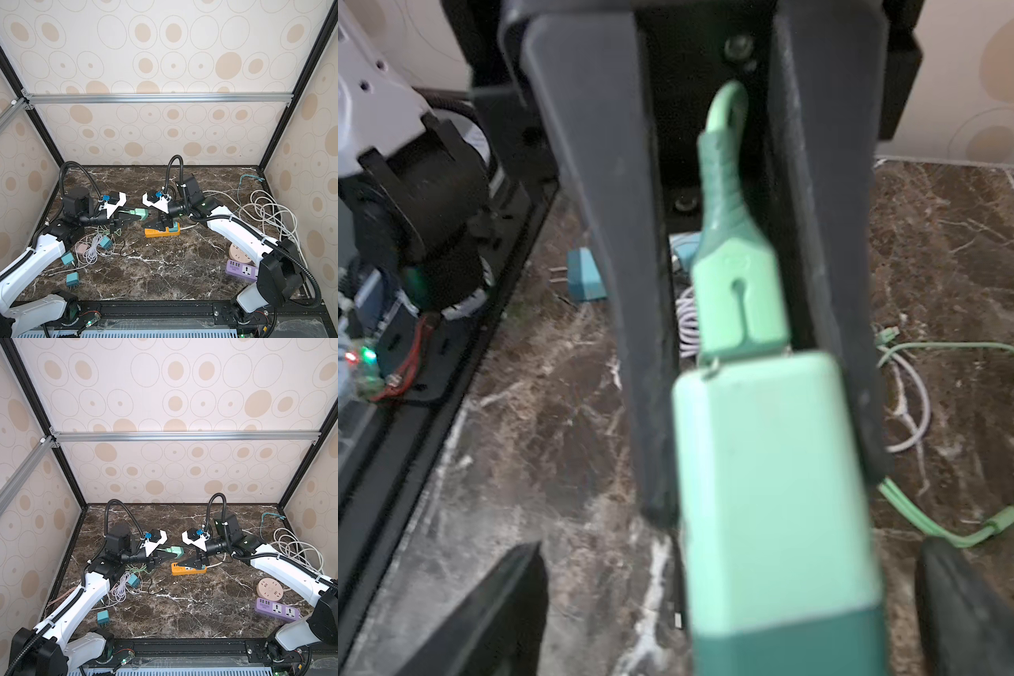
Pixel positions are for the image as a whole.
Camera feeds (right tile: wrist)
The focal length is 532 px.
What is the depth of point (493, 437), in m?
0.38
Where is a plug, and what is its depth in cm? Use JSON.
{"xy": [776, 517], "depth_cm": 7.1}
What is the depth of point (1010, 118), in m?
0.66
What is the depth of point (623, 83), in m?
0.09
